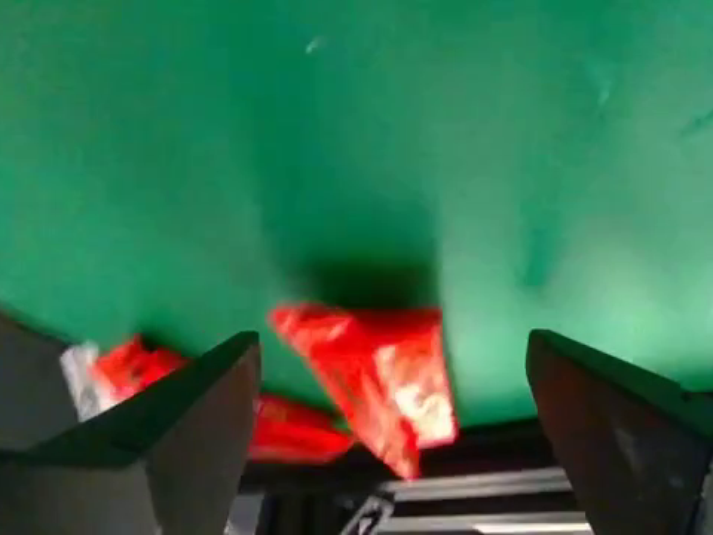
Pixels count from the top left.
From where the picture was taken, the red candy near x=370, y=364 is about 0.103 meters away.
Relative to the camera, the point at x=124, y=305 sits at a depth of 0.134 meters.
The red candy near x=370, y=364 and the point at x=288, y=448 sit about 0.075 meters from each other.
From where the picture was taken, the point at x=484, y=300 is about 0.113 meters away.
